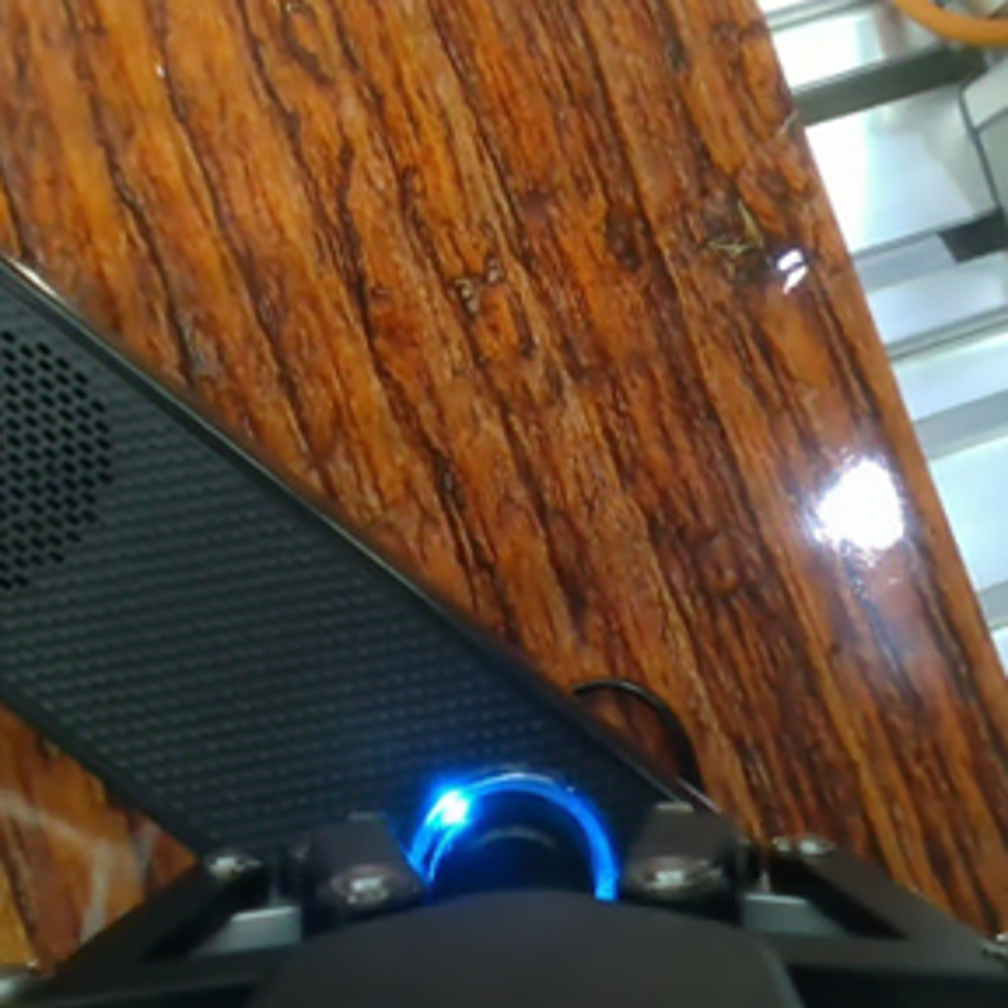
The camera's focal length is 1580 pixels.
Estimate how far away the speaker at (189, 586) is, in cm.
26.0
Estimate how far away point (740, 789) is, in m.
0.34
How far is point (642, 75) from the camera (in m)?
0.35
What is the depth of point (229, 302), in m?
0.33
